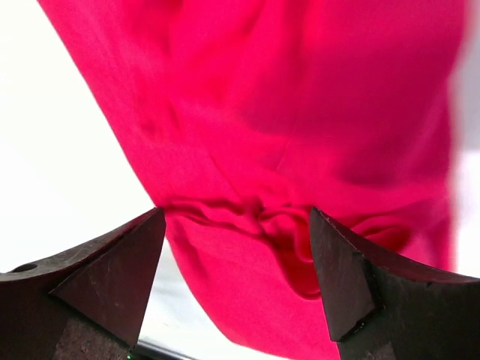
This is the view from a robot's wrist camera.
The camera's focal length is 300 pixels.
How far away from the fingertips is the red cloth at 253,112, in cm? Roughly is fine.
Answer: 7 cm
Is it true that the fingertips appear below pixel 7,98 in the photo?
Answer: yes
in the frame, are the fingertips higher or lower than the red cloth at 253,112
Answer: lower
